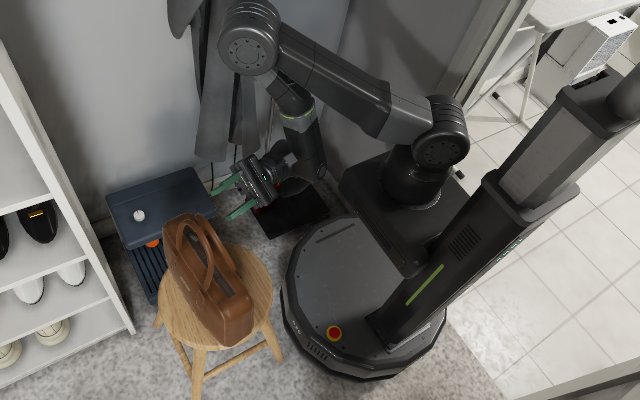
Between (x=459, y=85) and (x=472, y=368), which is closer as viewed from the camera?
(x=459, y=85)

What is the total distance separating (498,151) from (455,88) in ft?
4.147

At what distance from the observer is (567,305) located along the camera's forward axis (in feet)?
5.992

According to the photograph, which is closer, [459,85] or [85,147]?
[459,85]

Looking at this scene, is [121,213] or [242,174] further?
[121,213]

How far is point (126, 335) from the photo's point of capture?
1.451 m

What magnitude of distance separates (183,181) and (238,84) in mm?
457

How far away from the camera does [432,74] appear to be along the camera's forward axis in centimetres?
121.8

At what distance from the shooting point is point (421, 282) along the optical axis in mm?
1043

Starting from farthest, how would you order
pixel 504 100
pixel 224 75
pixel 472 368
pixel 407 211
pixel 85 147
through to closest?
pixel 504 100
pixel 472 368
pixel 85 147
pixel 224 75
pixel 407 211

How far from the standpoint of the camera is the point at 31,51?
98.1cm

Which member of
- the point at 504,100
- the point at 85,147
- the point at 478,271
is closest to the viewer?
the point at 478,271

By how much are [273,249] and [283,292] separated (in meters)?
0.298

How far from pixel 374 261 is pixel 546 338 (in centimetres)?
81.8

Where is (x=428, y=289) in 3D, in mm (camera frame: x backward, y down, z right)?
(-1029, 211, 256)

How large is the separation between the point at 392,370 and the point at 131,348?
846 millimetres

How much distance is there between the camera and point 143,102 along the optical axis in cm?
126.3

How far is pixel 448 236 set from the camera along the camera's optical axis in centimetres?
89.8

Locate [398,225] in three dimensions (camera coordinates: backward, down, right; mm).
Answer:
(-995, 58, 179)

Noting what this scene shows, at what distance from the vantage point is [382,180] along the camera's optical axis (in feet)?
3.439

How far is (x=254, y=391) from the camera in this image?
4.675 feet

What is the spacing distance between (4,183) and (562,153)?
3.039ft

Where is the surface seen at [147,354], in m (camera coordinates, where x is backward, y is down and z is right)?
(-1.430, 0.506, -0.565)
